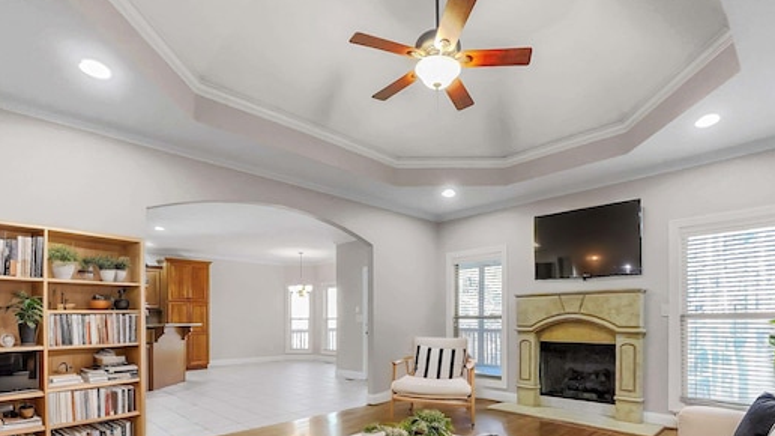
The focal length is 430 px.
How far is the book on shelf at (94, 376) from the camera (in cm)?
342.0
